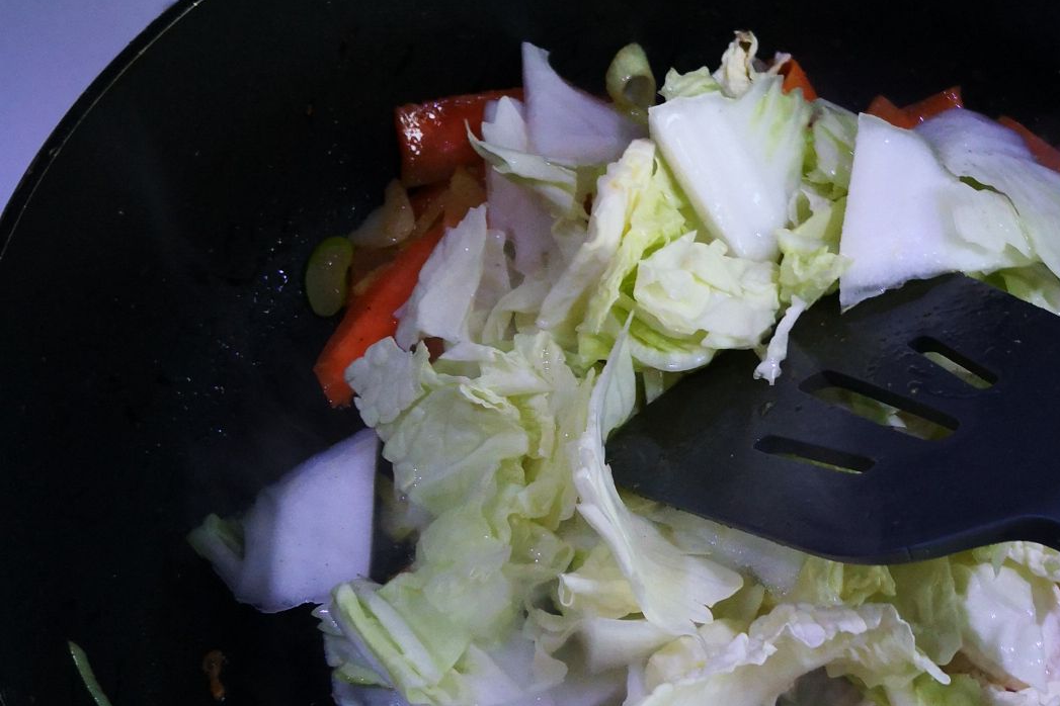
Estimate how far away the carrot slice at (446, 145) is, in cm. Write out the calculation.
Edges: (394, 120), (483, 120)
Physical size ~ 1.9 cm
Size in pixels = 483 - 394 = 89 px
Focal length ~ 1660 px
Distance from the camera = focal length * physical size / size in pixels = 1660 * 1.9 / 89 = 35.4 cm
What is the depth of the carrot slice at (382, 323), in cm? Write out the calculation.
Edges: (439, 222), (329, 403)
Physical size ~ 4.4 cm
Size in pixels = sqrt((439 - 329)**2 + (403 - 222)**2) = 212 px
Distance from the camera = focal length * physical size / size in pixels = 1660 * 4.4 / 212 = 34.5 cm
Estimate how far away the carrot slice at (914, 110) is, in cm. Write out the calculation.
Edges: (864, 113), (962, 101)
Physical size ~ 2.1 cm
Size in pixels = sqrt((962 - 864)**2 + (113 - 101)**2) = 99 px
Distance from the camera = focal length * physical size / size in pixels = 1660 * 2.1 / 99 = 35.2 cm
